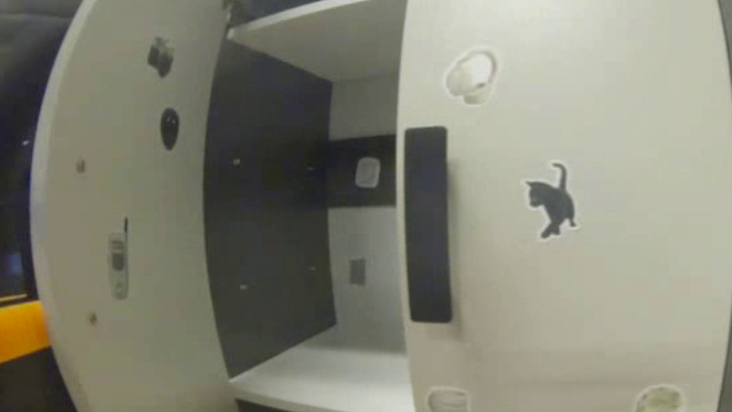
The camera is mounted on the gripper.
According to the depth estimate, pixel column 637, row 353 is 22.7 cm from the camera.
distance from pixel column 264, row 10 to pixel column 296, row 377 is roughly 49.0 cm
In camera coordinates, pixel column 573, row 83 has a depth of 25.3 cm.
